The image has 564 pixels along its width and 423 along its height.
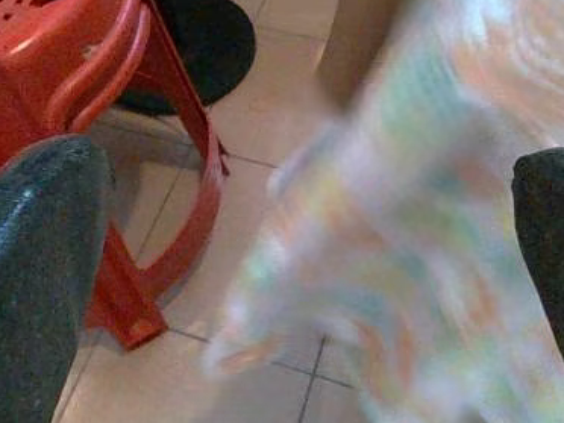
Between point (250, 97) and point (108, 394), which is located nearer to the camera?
point (108, 394)

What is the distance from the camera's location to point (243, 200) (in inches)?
34.94

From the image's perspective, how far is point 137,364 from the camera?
80.4 cm

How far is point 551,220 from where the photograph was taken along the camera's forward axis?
0.090 metres

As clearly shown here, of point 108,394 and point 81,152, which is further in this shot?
point 108,394

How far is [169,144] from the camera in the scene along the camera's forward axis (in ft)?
3.056

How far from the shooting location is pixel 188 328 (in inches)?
32.30

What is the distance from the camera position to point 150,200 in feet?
2.921

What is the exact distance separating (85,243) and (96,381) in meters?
0.764

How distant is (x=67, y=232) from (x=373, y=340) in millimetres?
293

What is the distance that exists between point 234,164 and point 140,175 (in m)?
0.140

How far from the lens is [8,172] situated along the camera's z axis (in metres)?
0.080

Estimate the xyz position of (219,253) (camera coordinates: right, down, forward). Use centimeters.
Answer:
(-8.7, 5.7, 85.9)

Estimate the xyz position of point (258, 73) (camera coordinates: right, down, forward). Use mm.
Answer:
(-38, -226, 989)

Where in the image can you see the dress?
[513, 65]

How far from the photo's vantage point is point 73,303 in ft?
0.282

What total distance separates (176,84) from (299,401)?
417mm
